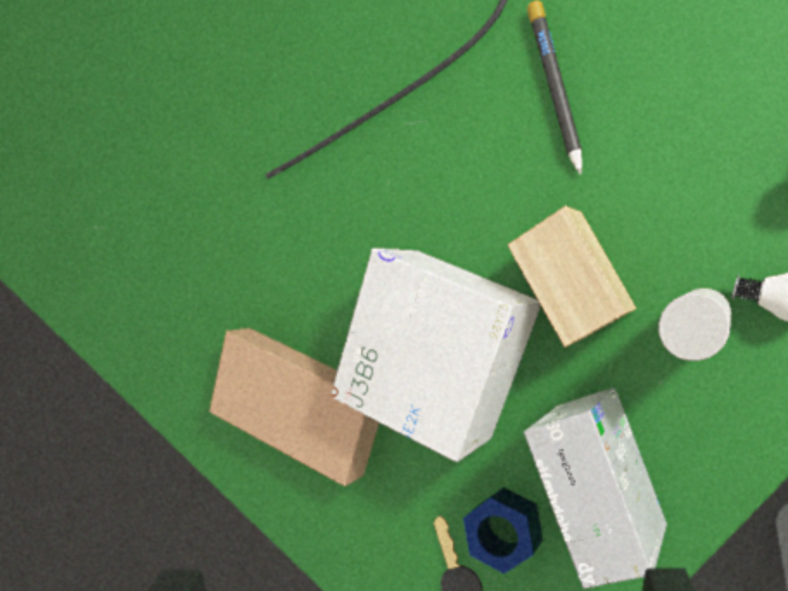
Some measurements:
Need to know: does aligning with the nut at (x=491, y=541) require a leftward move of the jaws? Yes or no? no
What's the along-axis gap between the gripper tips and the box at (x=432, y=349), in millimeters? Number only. 197
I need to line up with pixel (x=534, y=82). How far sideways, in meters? right by 0.041
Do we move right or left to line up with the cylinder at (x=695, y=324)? right
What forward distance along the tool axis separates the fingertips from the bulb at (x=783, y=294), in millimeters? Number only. 173
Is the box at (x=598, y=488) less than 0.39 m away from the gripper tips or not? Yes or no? yes
